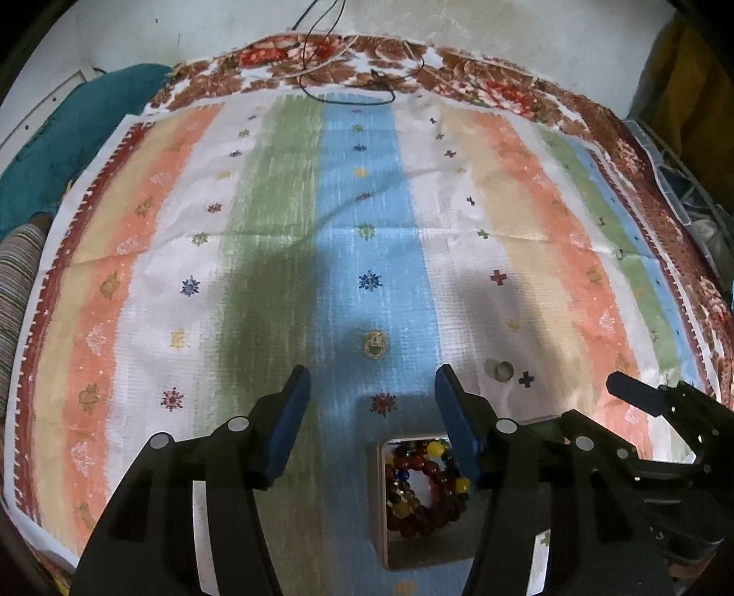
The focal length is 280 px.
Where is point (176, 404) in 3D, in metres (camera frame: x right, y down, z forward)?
(-0.170, 0.088, 0.191)

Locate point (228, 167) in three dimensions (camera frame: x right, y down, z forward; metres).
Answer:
(-0.204, -0.192, 0.330)

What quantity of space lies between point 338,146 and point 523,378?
383 millimetres

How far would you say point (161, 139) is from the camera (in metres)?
0.364

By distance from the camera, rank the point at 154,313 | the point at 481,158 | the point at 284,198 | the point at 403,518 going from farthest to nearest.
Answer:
the point at 481,158, the point at 284,198, the point at 154,313, the point at 403,518

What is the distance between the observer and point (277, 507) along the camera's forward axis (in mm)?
166

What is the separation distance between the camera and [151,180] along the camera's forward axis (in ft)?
1.025

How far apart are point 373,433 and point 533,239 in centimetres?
31.0

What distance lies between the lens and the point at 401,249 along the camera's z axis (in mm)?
293

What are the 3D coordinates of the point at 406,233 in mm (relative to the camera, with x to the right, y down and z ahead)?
(38, -76, 302)

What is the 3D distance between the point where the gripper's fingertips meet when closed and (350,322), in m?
0.125

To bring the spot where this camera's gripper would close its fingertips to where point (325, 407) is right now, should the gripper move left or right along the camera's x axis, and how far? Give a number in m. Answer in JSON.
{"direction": "left", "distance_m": 0.037}

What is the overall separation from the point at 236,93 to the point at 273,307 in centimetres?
54.8

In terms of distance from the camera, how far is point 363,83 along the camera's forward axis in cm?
50.1

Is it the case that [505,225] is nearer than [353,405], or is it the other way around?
[353,405]

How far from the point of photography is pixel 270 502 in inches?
6.57

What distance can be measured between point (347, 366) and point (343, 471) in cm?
8.8

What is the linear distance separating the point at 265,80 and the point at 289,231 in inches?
19.57

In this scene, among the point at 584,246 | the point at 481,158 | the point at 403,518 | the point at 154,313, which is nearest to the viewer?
the point at 403,518

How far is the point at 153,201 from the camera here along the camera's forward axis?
29.2 cm

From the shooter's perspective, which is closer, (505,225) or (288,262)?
(288,262)

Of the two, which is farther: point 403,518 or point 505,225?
point 505,225

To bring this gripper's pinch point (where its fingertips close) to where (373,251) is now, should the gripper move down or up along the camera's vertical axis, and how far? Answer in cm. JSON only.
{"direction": "up", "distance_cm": 8.7}

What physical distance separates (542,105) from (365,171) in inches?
26.95

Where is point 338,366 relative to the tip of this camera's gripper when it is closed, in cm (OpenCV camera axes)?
(-2.8, 1.9, 10.2)

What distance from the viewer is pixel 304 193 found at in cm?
31.8

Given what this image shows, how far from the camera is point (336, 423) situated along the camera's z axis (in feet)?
0.688
